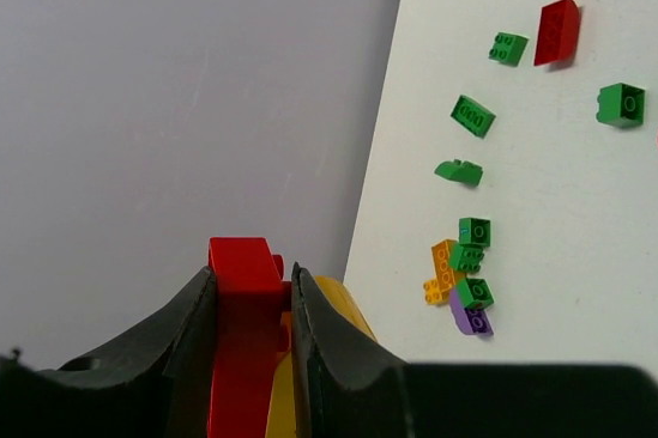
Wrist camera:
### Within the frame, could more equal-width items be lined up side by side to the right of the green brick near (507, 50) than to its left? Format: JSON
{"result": "no"}

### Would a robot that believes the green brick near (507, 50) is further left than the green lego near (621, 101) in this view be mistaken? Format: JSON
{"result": "no"}

